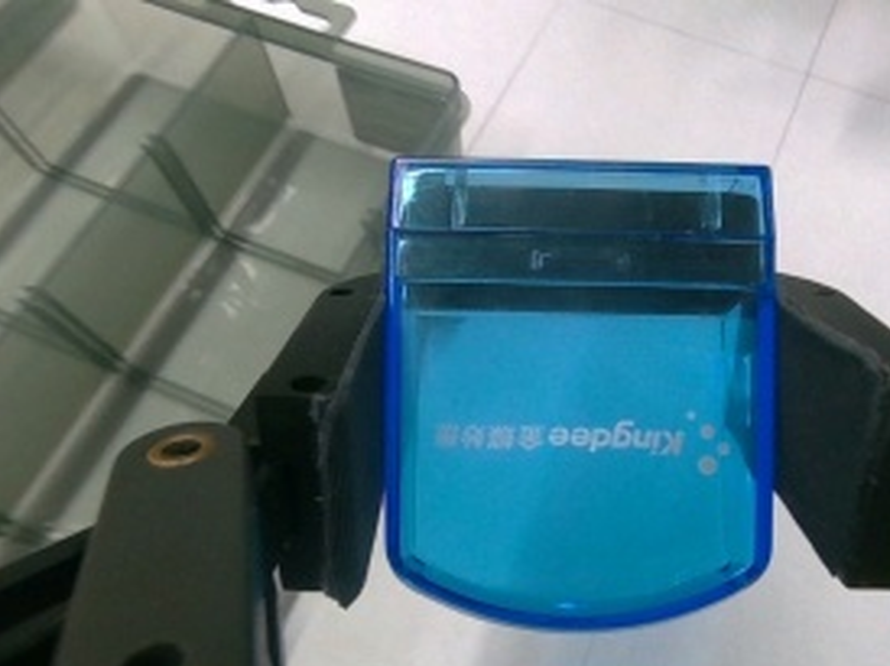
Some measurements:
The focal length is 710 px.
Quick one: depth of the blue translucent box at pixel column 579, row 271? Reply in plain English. The camera sees the blue translucent box at pixel column 579, row 271 at a depth of 10 cm.
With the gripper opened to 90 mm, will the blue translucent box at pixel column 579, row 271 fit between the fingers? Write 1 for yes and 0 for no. 1
